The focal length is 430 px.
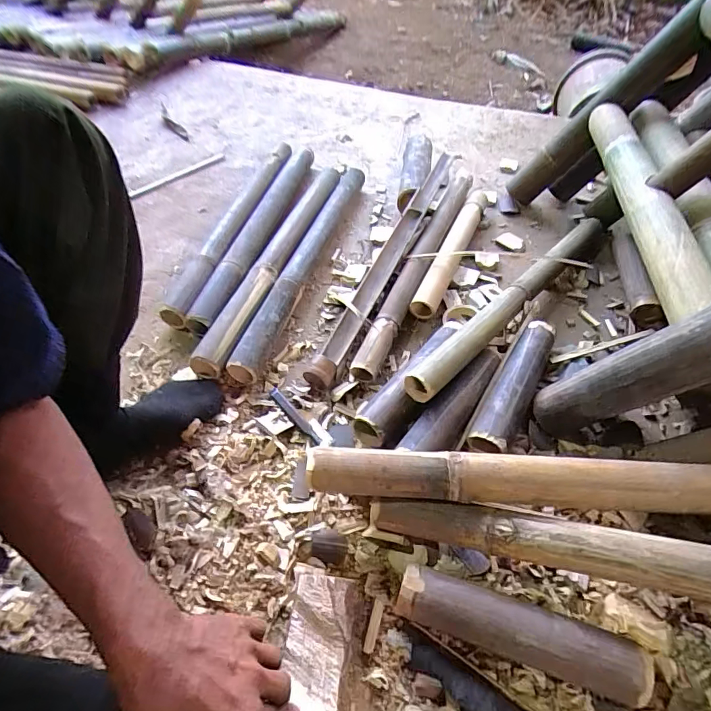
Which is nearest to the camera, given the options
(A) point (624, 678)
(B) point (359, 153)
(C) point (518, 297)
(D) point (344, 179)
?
(A) point (624, 678)

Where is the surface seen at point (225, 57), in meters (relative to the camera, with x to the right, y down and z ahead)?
(-0.493, -1.129, 1.623)

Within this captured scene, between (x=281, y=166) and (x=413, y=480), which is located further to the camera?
(x=281, y=166)

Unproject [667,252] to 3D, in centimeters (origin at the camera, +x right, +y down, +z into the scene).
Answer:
(41.1, -13.6, 56.4)

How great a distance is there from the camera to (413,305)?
30.71 inches

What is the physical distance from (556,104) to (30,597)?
2.042 m

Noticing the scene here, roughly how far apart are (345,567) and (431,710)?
169 millimetres

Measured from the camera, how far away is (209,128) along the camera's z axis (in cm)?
125.9

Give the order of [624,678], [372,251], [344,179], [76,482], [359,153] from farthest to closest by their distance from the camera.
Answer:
[359,153], [344,179], [372,251], [624,678], [76,482]

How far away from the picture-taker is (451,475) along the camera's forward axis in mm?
507

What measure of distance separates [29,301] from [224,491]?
0.367m

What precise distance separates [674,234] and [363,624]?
0.647 m

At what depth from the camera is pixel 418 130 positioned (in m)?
1.277

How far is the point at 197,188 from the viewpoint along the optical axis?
108.4cm

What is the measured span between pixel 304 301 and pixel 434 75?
1584mm

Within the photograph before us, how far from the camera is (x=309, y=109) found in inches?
52.58

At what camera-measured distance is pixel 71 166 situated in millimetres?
408

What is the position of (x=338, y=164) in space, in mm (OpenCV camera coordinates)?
(-47, -519, 1163)

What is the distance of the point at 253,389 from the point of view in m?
0.712

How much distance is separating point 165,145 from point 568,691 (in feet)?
4.724

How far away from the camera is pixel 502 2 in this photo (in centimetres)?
194.0

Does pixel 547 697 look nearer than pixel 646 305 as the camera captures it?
Yes

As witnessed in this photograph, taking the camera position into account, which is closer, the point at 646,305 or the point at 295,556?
the point at 295,556
